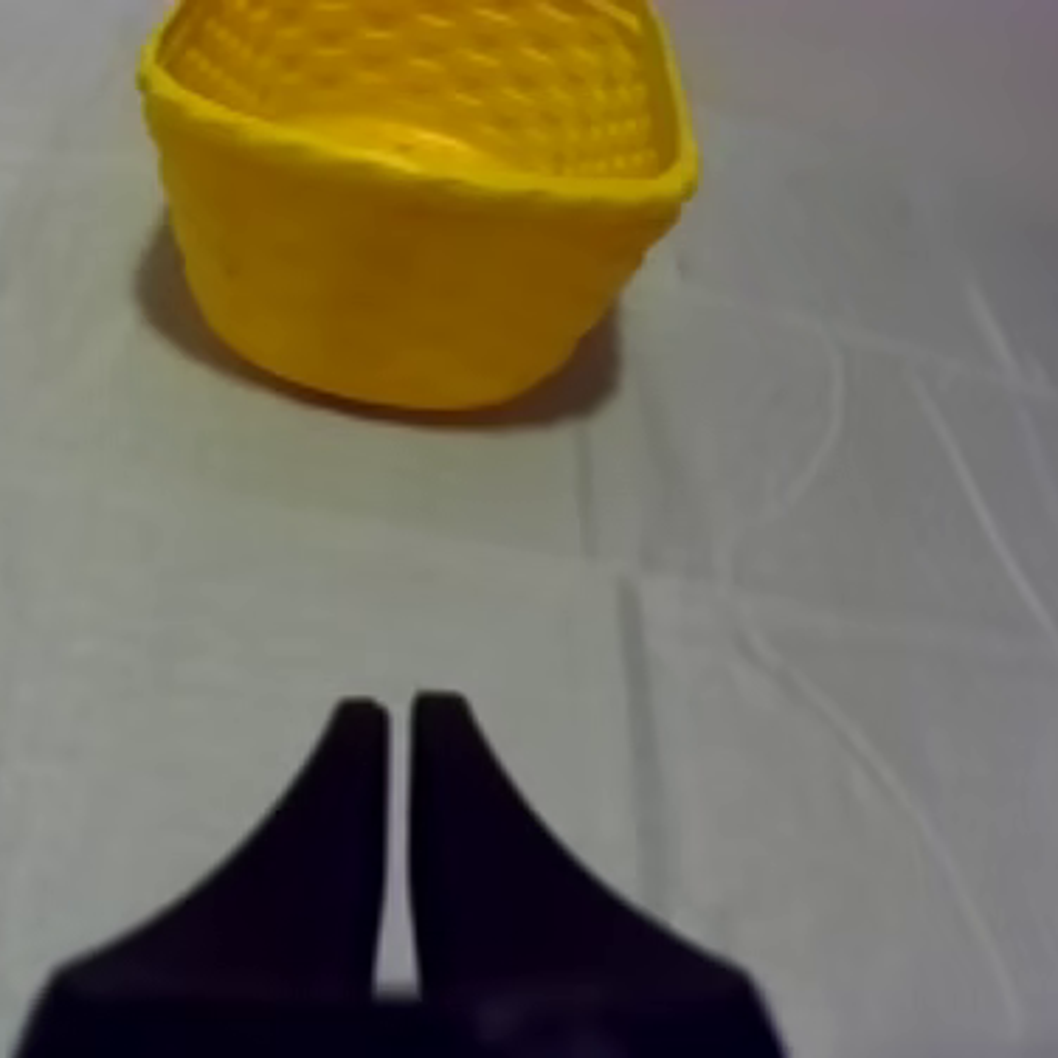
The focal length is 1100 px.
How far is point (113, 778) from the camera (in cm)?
26.6
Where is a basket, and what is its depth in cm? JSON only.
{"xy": [423, 201], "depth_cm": 29.1}
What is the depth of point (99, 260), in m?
0.391
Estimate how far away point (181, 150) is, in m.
0.298
